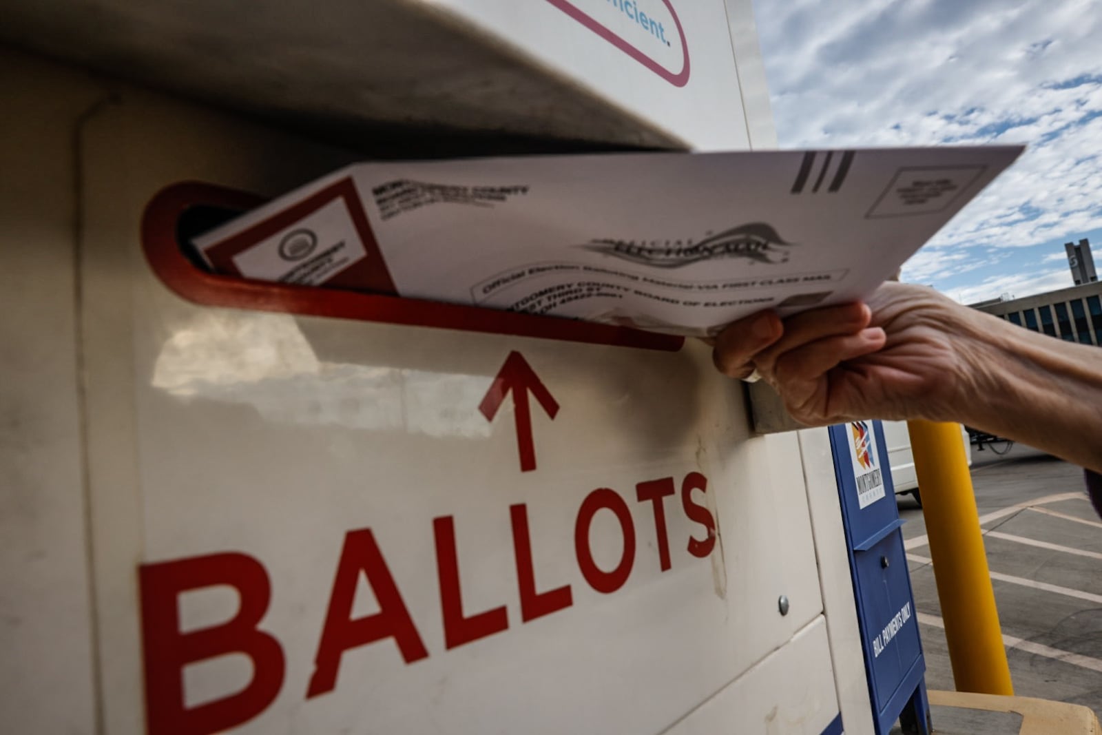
### What is the distance between the camera and the red mail slot opening @ 313,301? I need it in cm. Number only.
29.5

